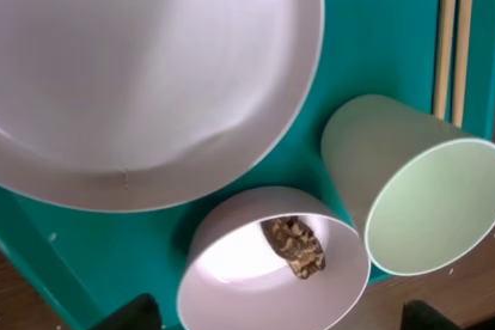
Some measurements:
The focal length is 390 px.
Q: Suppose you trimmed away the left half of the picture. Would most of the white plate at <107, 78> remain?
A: no
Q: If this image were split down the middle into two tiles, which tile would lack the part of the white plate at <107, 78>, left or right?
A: right
